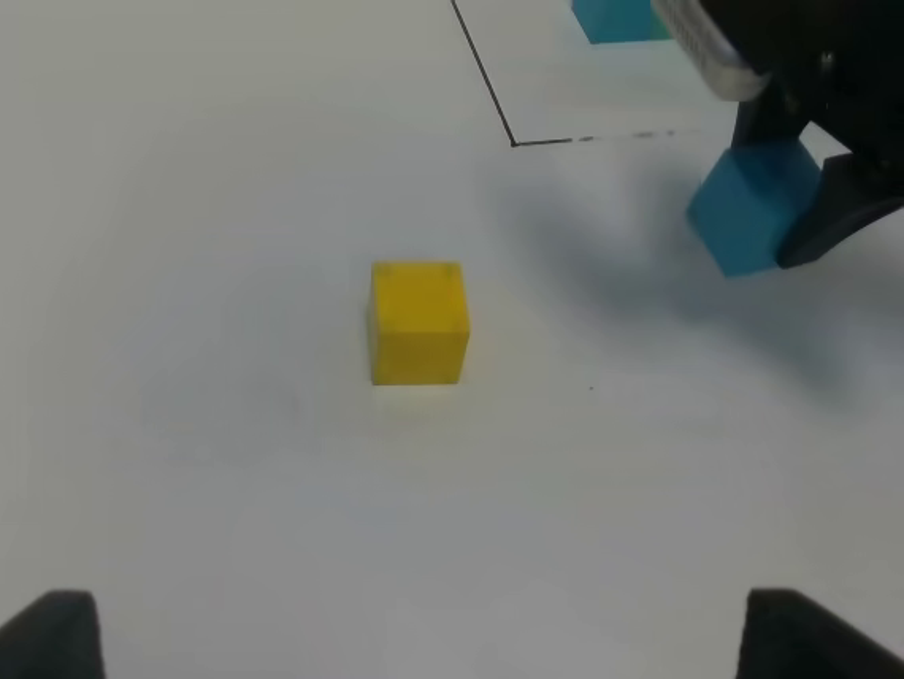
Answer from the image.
If the image is split into two equal columns numbered 0 and 1 from the left, which holds the sky blue cube at column 762, row 186, column 1 or column 0?
[A] column 1 [B] column 0
Answer: [A]
Which way does the sky blue cube at column 762, row 186 slide in the picture if it's pulled away from the yellow cube at column 419, row 324, right or left?
[A] left [B] right
Answer: [B]
